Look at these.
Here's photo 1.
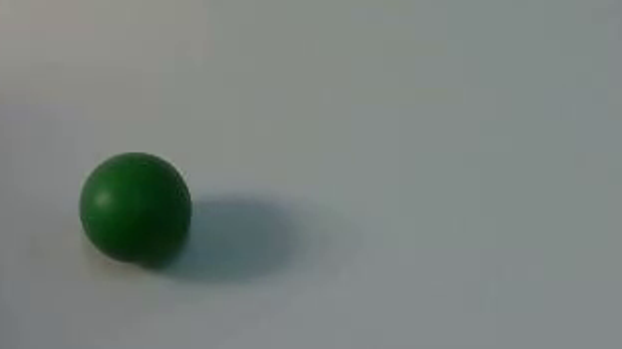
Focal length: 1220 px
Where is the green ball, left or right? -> Left
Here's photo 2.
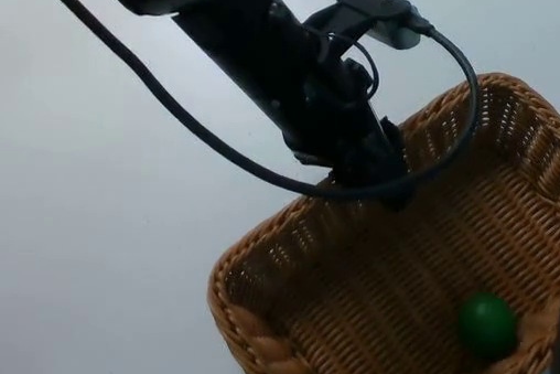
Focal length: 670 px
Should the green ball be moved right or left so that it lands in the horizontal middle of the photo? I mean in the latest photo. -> Left
